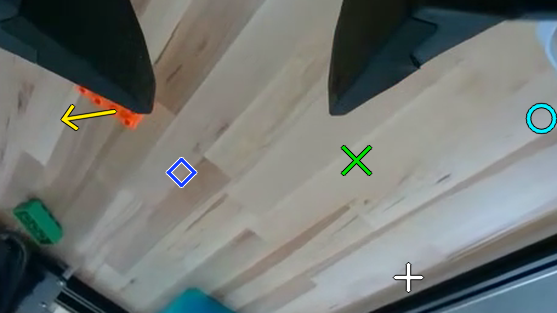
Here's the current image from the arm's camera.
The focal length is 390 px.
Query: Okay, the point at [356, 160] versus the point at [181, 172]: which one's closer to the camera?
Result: point at [356, 160]
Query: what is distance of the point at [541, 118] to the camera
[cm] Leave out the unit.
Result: 29.6
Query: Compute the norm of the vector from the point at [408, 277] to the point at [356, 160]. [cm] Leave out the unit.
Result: 16.1
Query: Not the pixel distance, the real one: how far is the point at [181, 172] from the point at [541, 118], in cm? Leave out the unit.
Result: 32.8
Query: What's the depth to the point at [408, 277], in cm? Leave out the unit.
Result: 42.6
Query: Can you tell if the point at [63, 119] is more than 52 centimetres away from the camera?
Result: no
